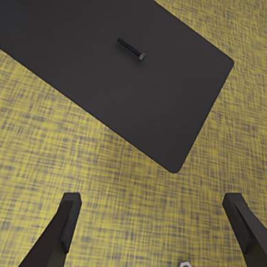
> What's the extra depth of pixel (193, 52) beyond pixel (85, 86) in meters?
0.075 m
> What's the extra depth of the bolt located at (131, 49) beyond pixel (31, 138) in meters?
0.070 m
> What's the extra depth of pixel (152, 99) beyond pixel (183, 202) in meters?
0.038 m
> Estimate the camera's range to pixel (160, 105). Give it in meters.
0.256 m
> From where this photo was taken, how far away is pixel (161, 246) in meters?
0.196 m
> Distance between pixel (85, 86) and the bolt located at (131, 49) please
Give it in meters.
0.082 m
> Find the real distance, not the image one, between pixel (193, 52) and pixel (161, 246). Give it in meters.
0.258 m
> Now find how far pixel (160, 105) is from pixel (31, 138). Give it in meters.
0.144 m
